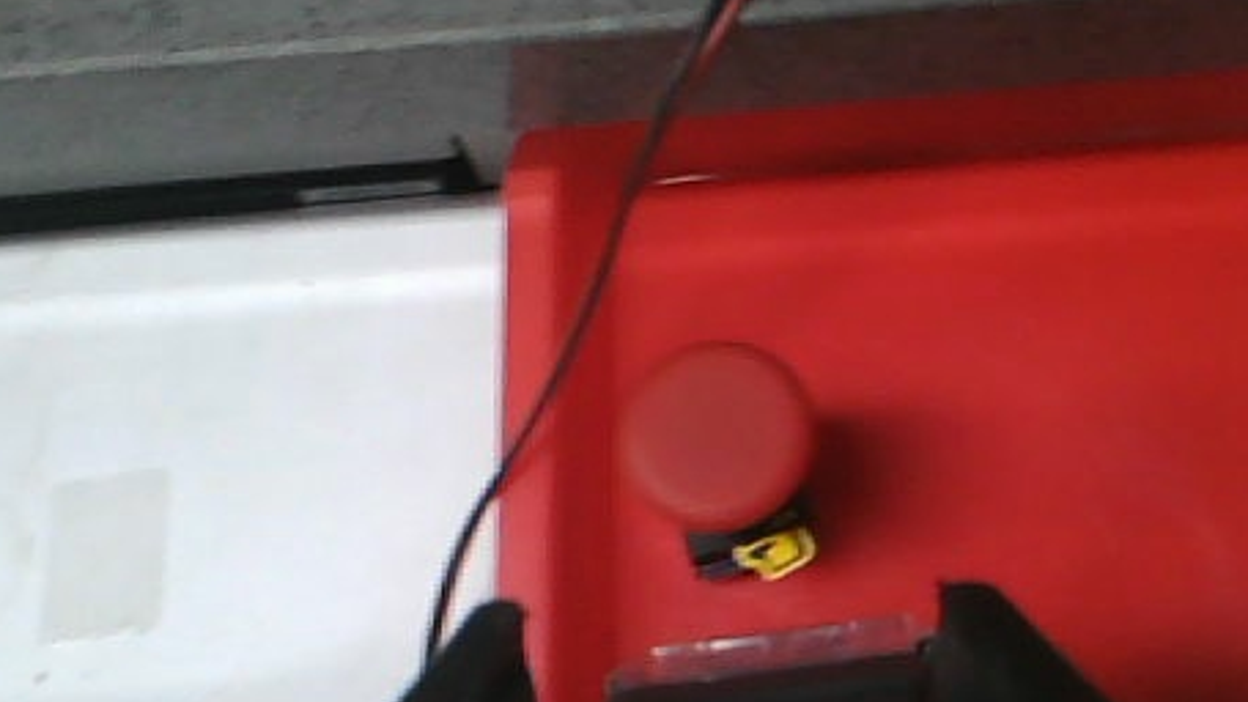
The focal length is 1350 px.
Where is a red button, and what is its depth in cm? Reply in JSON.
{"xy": [717, 429], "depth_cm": 26.2}
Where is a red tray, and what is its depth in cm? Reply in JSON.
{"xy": [1216, 363], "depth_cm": 33.3}
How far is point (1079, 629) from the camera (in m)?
0.313
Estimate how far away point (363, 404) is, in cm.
35.4
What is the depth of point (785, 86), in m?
0.299
